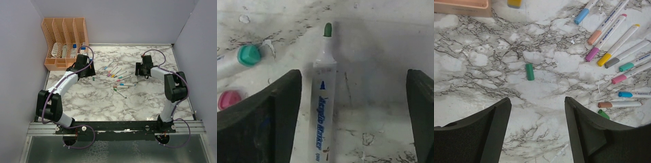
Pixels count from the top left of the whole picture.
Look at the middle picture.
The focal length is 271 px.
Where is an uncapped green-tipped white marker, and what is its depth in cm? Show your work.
Position in the image: (320, 116)
Edge pixels: (310, 112), (332, 114)
Span in pixels = sqrt((332 - 310)**2 + (114 - 112)**2) = 22 px
Real span ~ 1.3 cm
Depth = focal length * real span / span in pixels = 271 * 1.3 / 22 = 16.0 cm
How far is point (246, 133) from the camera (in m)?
0.079
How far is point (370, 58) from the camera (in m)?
0.153
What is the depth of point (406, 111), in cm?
15.8
